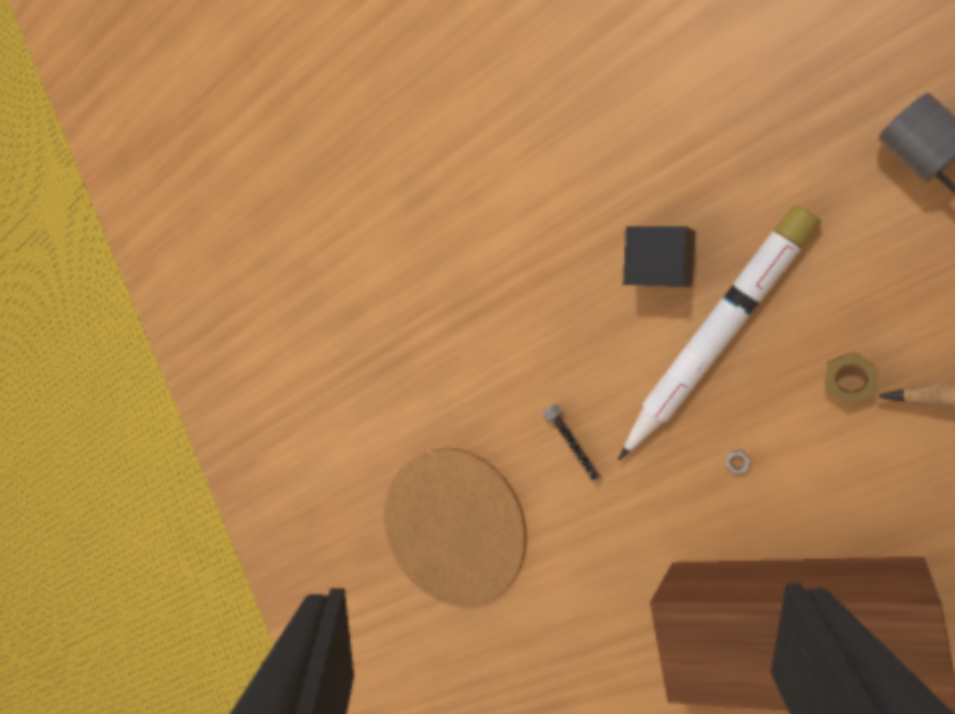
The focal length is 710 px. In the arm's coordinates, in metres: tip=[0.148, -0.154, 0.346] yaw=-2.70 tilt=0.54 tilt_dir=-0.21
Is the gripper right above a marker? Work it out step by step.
Marker: pixel (723, 321)
Going straight down, the gripper lands at: (746, 390)
Error right in the image ≈ -0.009 m
Error up in the image ≈ 0.032 m
Image right, in the arm's axes = (cos(yaw), sin(yaw)) = (cos(-2.70), sin(-2.70)) = (-0.904, -0.427)
Image up, in the arm's axes = (-sin(yaw), cos(yaw)) = (0.427, -0.904)
Move = error right · image right + error up · image up = -0.009 · (-0.904, -0.427) + 0.032 · (0.427, -0.904) = (0.022, -0.025) m
Goal = tip + move = (0.148, -0.154) + (0.022, -0.025) = (0.170, -0.179) m
Length of the move = √(0.022² + (-0.025)²) = 0.033 m
Lined up (within 0.02 m)? 0.033 ≥ 0.02, so no
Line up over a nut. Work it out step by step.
Nut: pixel (733, 467)
Going straight down, the gripper lands at: (746, 390)
Error right in the image ≈ -0.005 m
Error up in the image ≈ -0.036 m
Image right, in the arm's axes = (cos(yaw), sin(yaw)) = (cos(-2.70), sin(-2.70)) = (-0.904, -0.427)
Image up, in the arm's axes = (-sin(yaw), cos(yaw)) = (0.427, -0.904)
Move = error right · image right + error up · image up = -0.005 · (-0.904, -0.427) + (-0.036) · (0.427, -0.904) = (-0.011, 0.035) m
Goal = tip + move = (0.148, -0.154) + (-0.011, 0.035) = (0.137, -0.119) m
Length of the move = √((-0.011)² + 0.035²) = 0.037 m
Lined up already (within 0.02 m)? 0.037 ≥ 0.02, so no
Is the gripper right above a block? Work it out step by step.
Block: pixel (658, 256)
Going straight down, the gripper lands at: (746, 390)
Error right in the image ≈ -0.035 m
Error up in the image ≈ 0.062 m
Image right, in the arm's axes = (cos(yaw), sin(yaw)) = (cos(-2.70), sin(-2.70)) = (-0.904, -0.427)
Image up, in the arm's axes = (-sin(yaw), cos(yaw)) = (0.427, -0.904)
Move = error right · image right + error up · image up = -0.035 · (-0.904, -0.427) + 0.062 · (0.427, -0.904) = (0.058, -0.041) m
Goal = tip + move = (0.148, -0.154) + (0.058, -0.041) = (0.206, -0.195) m
Length of the move = √(0.058² + (-0.041)²) = 0.071 m
Lined up (within 0.02 m)? 0.071 ≥ 0.02, so no
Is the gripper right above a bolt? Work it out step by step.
Bolt: pixel (570, 439)
Going straight down, the gripper lands at: (746, 390)
Error right in the image ≈ -0.084 m
Error up in the image ≈ -0.029 m
Image right, in the arm's axes = (cos(yaw), sin(yaw)) = (cos(-2.70), sin(-2.70)) = (-0.904, -0.427)
Image up, in the arm's axes = (-sin(yaw), cos(yaw)) = (0.427, -0.904)
Move = error right · image right + error up · image up = -0.084 · (-0.904, -0.427) + (-0.029) · (0.427, -0.904) = (0.064, 0.062) m
Goal = tip + move = (0.148, -0.154) + (0.064, 0.062) = (0.212, -0.092) m
Length of the move = √(0.064² + 0.062²) = 0.089 m
Lined up (within 0.02 m)? 0.089 ≥ 0.02, so no
